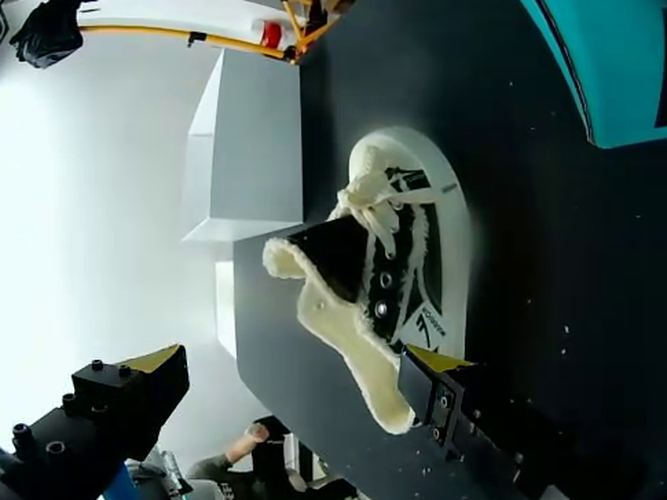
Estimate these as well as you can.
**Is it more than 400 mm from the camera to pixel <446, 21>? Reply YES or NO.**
NO.

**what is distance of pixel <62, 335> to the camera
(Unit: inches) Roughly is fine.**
Approximately 37 in.

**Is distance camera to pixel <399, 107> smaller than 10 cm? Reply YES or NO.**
NO.

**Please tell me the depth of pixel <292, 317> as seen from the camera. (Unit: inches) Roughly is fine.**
Approximately 18 in.

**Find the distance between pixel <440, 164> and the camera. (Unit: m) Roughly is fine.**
Approximately 0.21 m.

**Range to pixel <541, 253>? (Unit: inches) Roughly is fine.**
Approximately 6 in.

